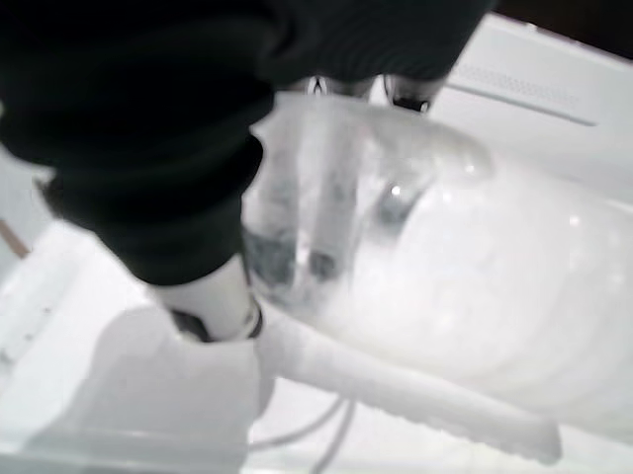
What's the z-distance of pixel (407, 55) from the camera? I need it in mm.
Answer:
78 millimetres
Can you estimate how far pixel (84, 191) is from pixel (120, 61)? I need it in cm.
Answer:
2.3 centimetres
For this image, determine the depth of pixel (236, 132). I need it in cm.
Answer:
5.2 centimetres
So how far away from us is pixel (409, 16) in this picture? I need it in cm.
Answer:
6.7 centimetres
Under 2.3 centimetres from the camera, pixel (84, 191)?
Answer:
nope
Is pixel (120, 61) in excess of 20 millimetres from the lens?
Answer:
yep
